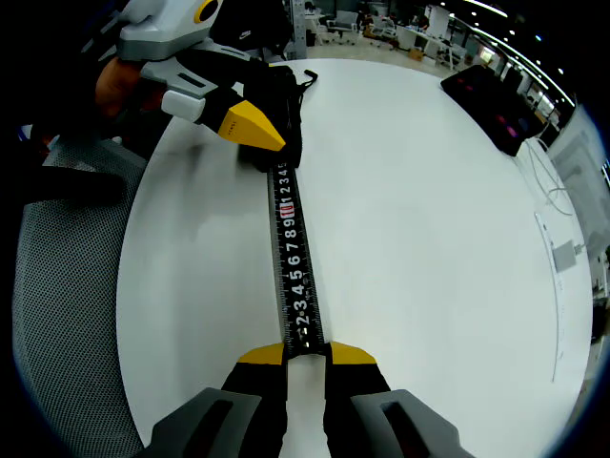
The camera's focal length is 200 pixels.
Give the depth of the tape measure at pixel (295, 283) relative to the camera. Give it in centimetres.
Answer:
12.2 centimetres.
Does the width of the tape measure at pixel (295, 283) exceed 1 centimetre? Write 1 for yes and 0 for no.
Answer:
1
